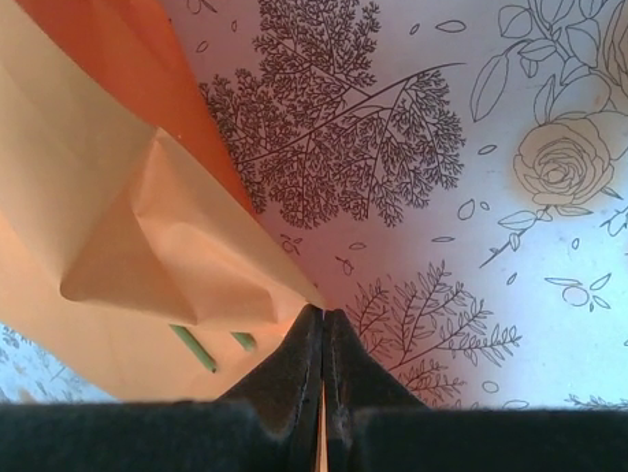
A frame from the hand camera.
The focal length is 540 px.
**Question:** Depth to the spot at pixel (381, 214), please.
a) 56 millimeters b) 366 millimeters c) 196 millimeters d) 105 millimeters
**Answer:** c

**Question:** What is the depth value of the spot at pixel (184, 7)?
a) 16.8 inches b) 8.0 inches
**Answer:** b

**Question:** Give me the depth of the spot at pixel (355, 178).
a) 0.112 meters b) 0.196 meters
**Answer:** b

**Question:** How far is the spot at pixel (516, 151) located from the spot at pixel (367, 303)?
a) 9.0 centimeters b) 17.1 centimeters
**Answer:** a

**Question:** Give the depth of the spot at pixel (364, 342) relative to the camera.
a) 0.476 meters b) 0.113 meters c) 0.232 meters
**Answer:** c

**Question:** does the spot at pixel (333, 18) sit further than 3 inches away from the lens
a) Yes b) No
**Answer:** a

